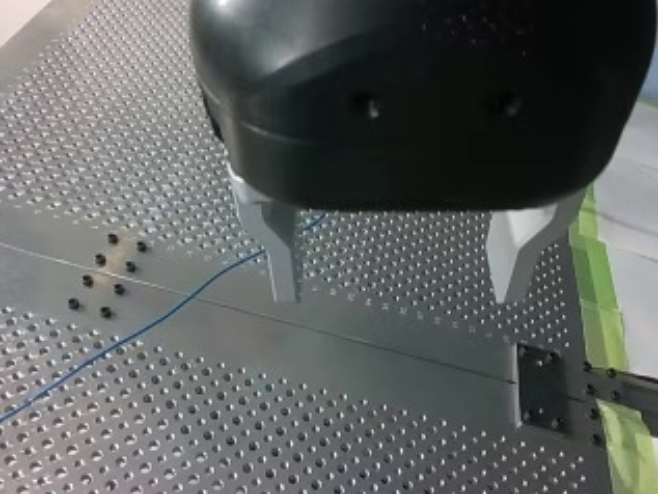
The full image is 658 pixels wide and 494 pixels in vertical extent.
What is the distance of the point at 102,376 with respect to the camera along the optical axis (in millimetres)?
562

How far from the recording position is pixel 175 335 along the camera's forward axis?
1.983ft

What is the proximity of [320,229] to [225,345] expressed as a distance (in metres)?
0.200

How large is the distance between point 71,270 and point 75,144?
0.194 m

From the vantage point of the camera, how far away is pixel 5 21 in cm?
190.4

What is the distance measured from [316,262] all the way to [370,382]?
0.521 feet

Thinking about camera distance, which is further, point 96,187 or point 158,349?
point 96,187

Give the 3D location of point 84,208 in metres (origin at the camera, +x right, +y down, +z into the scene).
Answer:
(-0.262, -0.041, 0.690)

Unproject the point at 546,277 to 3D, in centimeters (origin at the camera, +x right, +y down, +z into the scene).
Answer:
(26.9, 3.7, 77.0)

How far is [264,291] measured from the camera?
664 mm

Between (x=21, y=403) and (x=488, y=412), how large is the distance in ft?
1.392

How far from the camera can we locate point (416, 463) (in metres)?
0.565

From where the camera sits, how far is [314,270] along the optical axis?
69.8 centimetres

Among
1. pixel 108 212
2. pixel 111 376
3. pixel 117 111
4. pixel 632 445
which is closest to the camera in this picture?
pixel 111 376

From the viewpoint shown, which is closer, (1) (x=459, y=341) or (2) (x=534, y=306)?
(1) (x=459, y=341)

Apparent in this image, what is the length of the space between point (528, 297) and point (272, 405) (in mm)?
341

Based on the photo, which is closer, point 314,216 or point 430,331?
point 430,331

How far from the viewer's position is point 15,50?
0.848 m

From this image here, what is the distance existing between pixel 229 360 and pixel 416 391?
185mm

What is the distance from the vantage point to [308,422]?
22.49 inches

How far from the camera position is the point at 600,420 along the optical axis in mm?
638

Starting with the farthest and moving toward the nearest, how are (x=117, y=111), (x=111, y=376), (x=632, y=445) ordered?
1. (x=117, y=111)
2. (x=632, y=445)
3. (x=111, y=376)

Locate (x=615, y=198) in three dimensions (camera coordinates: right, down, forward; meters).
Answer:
(0.423, -0.072, 0.923)
